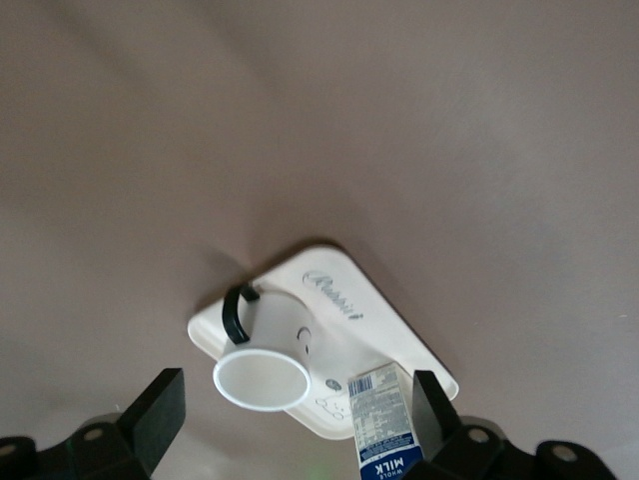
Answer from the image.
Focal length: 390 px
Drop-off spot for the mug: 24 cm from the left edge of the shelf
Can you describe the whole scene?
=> A white tray with rounded corners and some printed writing lies on a plain, brownish-grey surface. A white mug with a black handle is at its left side, and a blue and white milk carton is at its lower right. Two black gripper fingers reach in from the bottom corners, and the rest of the surface looks empty.
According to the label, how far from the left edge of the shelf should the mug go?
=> The mug should go 24 cm from the left edge of the shelf.
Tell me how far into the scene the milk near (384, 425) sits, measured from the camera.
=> 42.3 cm
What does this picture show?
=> A white mug with a black handle and a milk carton are on a white tray, with black gripper fingers at the bottom of the view.
